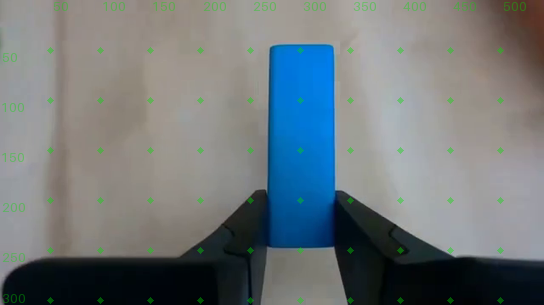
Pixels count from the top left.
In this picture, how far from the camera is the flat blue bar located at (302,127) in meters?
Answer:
0.099 metres
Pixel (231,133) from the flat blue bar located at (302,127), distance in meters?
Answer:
0.081 metres
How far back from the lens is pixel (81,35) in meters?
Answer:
0.176 metres
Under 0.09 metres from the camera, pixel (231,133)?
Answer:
no
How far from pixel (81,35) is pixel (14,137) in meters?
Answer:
0.075 metres
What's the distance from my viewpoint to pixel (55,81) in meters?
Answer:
0.167 metres
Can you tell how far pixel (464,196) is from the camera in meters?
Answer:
0.176 metres
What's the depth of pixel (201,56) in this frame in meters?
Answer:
0.181 metres
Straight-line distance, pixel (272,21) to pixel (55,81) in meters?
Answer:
0.144 metres
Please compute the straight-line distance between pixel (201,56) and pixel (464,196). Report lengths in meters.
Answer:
0.194 metres
